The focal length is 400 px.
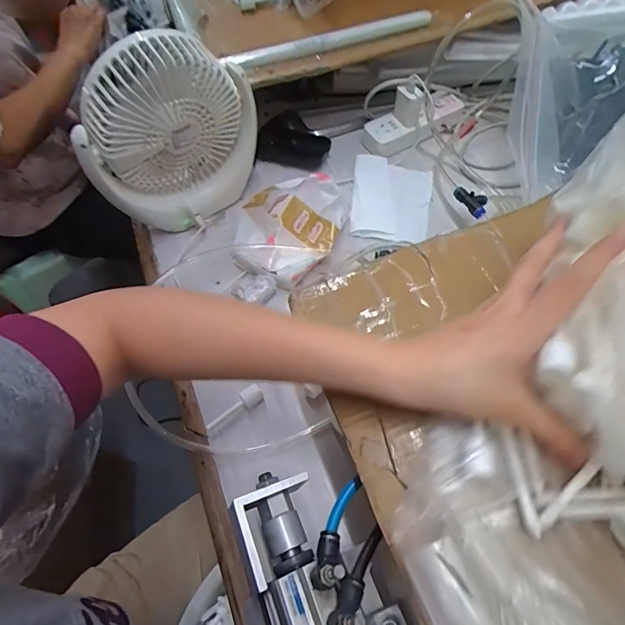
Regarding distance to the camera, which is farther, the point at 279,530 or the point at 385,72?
the point at 385,72

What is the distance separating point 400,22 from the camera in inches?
20.55

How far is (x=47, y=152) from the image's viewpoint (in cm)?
75.8

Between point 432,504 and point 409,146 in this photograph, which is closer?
point 432,504

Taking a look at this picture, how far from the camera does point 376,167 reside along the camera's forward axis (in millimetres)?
581

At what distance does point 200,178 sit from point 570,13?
0.569 meters

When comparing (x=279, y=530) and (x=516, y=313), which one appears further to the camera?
(x=279, y=530)

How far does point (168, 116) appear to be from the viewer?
0.415 metres

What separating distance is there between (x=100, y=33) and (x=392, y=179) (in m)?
0.589

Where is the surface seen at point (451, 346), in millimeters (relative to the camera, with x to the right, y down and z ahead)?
(88, 22, 254)

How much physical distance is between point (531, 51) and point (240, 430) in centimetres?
57.6

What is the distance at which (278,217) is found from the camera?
1.627 ft

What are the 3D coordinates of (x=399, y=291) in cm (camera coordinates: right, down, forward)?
(7.3, -1.7, 33.6)

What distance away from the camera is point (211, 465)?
38.7 cm

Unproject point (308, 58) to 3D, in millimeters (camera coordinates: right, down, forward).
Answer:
(-5, -330, 519)

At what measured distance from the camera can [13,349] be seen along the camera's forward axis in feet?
0.688

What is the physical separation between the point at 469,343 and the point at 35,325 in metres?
0.259

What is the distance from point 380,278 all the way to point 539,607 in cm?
23.6

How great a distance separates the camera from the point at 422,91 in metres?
0.548

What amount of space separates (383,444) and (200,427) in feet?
0.686

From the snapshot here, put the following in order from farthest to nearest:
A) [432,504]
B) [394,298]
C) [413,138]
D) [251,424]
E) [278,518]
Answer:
1. [413,138]
2. [251,424]
3. [394,298]
4. [278,518]
5. [432,504]

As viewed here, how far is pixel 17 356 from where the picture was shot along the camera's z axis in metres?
0.208

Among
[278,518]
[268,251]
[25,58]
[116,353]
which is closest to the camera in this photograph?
[116,353]
